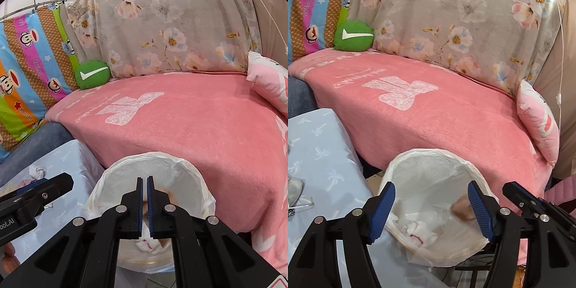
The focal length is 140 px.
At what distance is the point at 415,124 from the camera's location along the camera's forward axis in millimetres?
369

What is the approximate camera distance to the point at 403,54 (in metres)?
0.911

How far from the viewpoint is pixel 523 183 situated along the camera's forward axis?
326 mm

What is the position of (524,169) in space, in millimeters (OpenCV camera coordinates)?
(277, 76, 361)

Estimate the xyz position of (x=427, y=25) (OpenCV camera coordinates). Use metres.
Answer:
(-0.027, -0.766, 0.696)

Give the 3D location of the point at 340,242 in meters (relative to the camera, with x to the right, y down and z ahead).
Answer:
(-0.149, 0.159, 0.155)

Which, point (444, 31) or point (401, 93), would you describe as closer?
point (401, 93)

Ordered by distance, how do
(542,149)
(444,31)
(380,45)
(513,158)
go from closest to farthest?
1. (513,158)
2. (542,149)
3. (444,31)
4. (380,45)

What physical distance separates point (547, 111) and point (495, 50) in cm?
45.8

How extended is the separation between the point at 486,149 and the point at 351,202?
0.346m

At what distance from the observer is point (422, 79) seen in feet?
1.988

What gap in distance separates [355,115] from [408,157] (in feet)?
0.818

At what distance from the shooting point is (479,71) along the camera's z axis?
787mm

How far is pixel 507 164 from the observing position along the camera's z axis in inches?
14.03

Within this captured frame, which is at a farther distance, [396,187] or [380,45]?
[380,45]

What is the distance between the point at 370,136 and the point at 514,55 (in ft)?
2.865

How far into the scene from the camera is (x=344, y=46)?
777mm

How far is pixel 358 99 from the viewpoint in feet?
1.266

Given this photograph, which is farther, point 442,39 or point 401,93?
point 442,39

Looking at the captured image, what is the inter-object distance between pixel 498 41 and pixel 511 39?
0.084 m

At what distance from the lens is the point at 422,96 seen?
489 mm

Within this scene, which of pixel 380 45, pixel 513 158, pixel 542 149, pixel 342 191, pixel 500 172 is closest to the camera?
pixel 342 191

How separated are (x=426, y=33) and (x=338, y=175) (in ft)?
3.106
